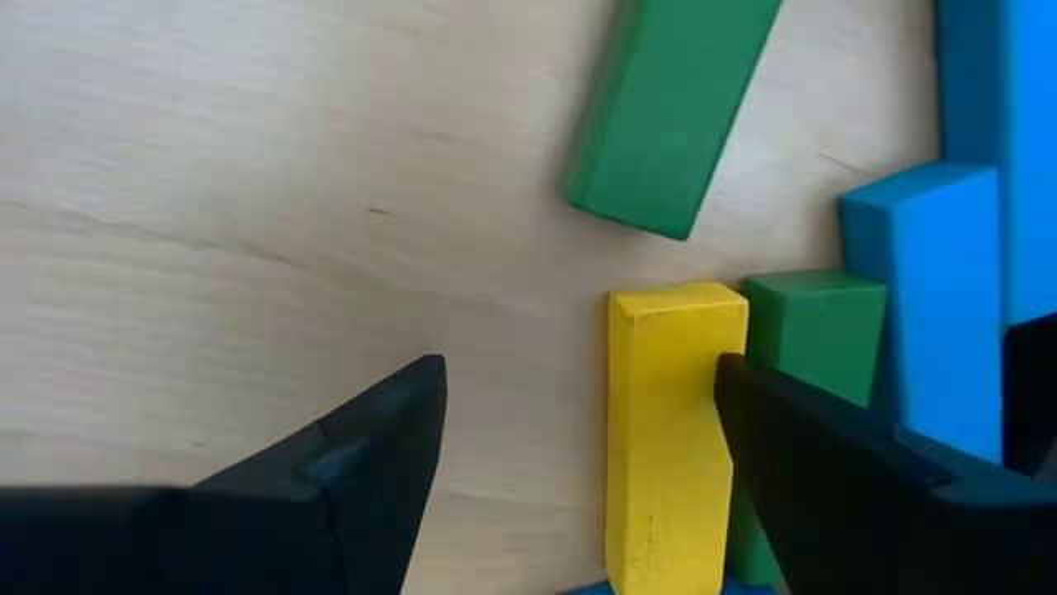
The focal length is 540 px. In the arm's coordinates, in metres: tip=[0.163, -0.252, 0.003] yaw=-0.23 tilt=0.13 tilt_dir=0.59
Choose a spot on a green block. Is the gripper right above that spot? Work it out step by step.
Green block: pixel (831, 336)
Where the gripper would land: (569, 365)
Error right in the picture ~ 0.051 m
Error up in the picture ~ 0.009 m
Picture right, in the arm's axes = (cos(yaw), sin(yaw)) = (cos(-0.23), sin(-0.23)) = (0.974, -0.228)
Picture up, in the arm's axes = (-sin(yaw), cos(yaw)) = (0.228, 0.974)
Move = error right * picture right + error up * picture up = 0.051 * (0.974, -0.228) + 0.009 * (0.228, 0.974) = (0.052, -0.003) m
Target = tip + move = (0.163, -0.252) + (0.052, -0.003) = (0.215, -0.255) m
Length of the move = sqrt(0.052**2 + (-0.003)**2) = 0.052 m
Lined up (within 0.02 m)? 0.052 >= 0.02, so no
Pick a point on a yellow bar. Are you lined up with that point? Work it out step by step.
Yellow bar: pixel (671, 425)
Where the gripper would land: (569, 365)
Error right in the picture ~ 0.019 m
Error up in the picture ~ -0.009 m
Picture right, in the arm's axes = (cos(yaw), sin(yaw)) = (cos(-0.23), sin(-0.23)) = (0.974, -0.228)
Picture up, in the arm's axes = (-sin(yaw), cos(yaw)) = (0.228, 0.974)
Move = error right * picture right + error up * picture up = 0.019 * (0.974, -0.228) + (-0.009) * (0.228, 0.974) = (0.016, -0.013) m
Target = tip + move = (0.163, -0.252) + (0.016, -0.013) = (0.179, -0.265) m
Length of the move = sqrt(0.016**2 + (-0.013)**2) = 0.021 m
Lined up (within 0.02 m)? 0.021 >= 0.02, so no
